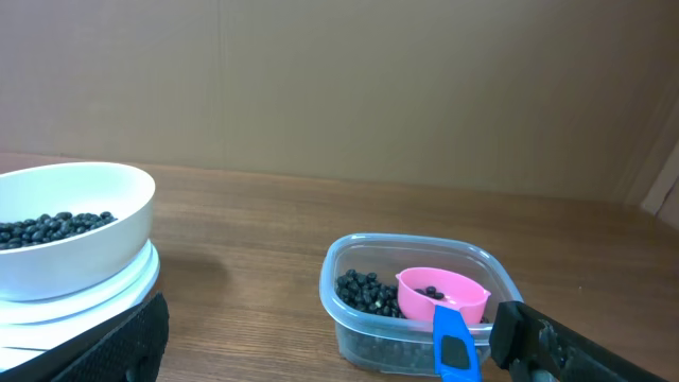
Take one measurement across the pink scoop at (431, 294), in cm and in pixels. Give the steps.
Actual size: about 7.1 cm
Endpoints: (398, 292), (486, 299)
Size in the image = sqrt((486 - 398)^2 + (299 - 292)^2) = 88 px
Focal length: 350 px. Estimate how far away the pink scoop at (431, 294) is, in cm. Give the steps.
Distance from the camera = focal length * actual size / size in the image = 350 * 7.1 / 88 = 28.2 cm
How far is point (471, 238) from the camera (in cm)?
48.8
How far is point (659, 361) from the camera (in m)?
0.318
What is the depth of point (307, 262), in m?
0.410
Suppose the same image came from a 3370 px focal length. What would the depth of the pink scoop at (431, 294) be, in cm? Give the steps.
Distance from the camera = focal length * actual size / size in the image = 3370 * 7.1 / 88 = 271.9 cm
